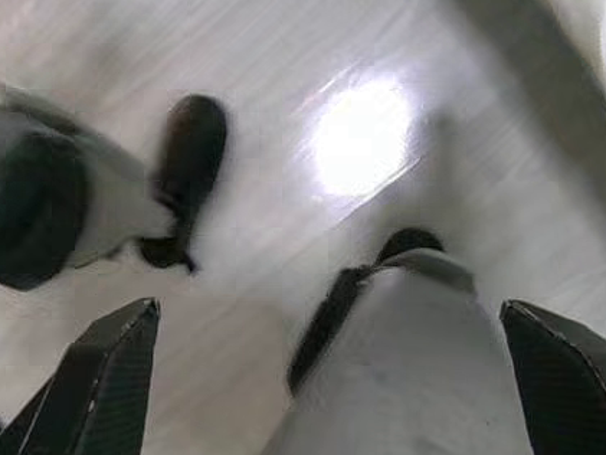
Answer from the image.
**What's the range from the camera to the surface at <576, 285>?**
58.2 cm

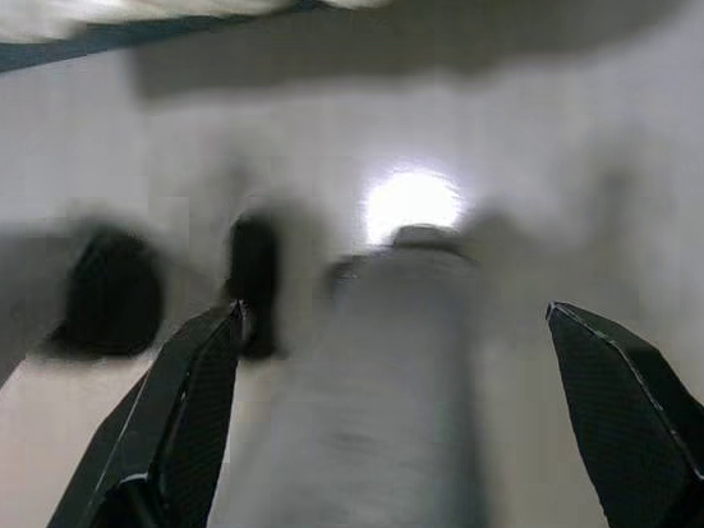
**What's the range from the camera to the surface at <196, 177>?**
75.4 cm

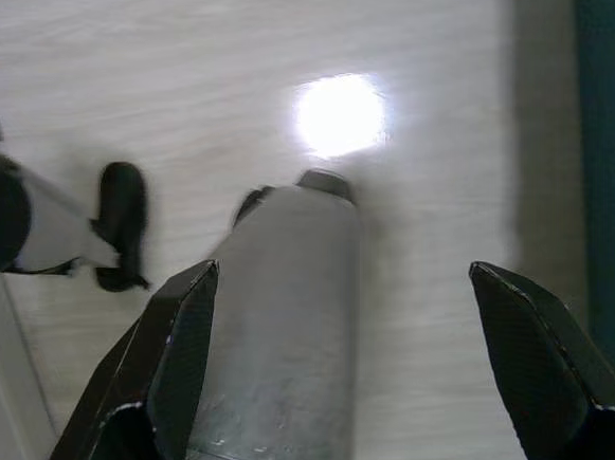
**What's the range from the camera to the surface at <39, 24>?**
58.9 cm

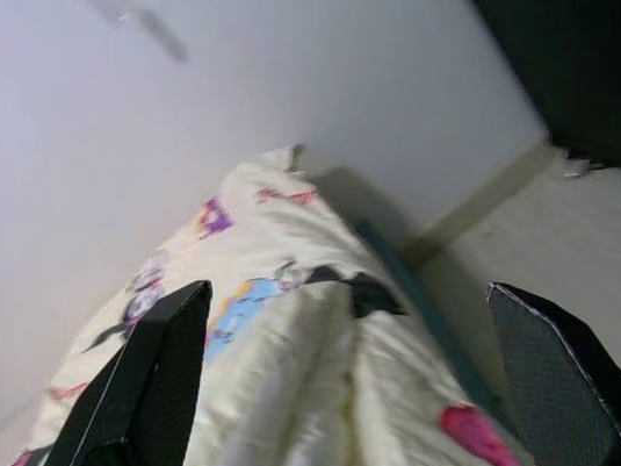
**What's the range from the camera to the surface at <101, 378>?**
7.5 cm

